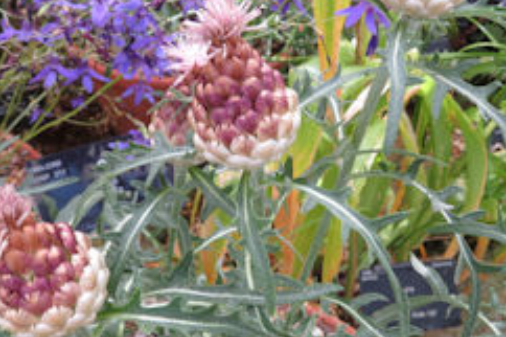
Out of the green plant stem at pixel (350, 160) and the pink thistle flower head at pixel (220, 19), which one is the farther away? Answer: The green plant stem.
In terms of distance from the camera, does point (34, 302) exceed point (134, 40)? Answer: Nope.
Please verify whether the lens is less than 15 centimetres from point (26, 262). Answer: Nope.
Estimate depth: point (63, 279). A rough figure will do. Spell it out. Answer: Thirty-two centimetres.
